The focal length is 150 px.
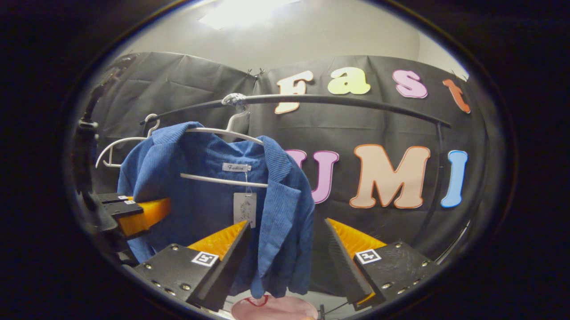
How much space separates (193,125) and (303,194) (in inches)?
10.24

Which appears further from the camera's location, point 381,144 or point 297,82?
point 297,82

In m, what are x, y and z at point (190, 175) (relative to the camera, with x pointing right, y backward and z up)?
(-0.152, -0.189, -0.022)

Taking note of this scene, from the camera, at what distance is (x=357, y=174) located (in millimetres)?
556

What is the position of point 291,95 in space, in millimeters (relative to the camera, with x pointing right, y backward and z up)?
(10, -229, 139)

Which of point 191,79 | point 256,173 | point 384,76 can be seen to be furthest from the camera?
point 191,79

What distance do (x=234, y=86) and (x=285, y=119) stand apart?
0.530 metres

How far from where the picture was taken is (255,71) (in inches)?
41.34

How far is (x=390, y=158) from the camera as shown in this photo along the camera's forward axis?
1.580 ft

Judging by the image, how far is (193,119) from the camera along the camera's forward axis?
2.195 ft

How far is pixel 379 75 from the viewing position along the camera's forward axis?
0.507m

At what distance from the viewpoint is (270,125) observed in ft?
2.806

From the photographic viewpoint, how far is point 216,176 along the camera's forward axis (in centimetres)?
22.7

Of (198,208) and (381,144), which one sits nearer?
(198,208)

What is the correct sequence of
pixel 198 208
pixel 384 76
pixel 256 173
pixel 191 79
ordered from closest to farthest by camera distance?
1. pixel 198 208
2. pixel 256 173
3. pixel 384 76
4. pixel 191 79

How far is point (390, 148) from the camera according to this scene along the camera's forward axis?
0.483 meters

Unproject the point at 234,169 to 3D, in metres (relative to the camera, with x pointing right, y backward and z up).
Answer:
(-0.094, -0.248, -0.011)

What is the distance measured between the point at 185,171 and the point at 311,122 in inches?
25.52

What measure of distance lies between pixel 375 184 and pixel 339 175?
0.557 feet

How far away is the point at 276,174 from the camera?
242mm

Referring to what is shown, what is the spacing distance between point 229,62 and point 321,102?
1270 mm

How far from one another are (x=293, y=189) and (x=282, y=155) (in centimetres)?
7.3

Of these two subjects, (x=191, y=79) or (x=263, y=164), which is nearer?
(x=263, y=164)
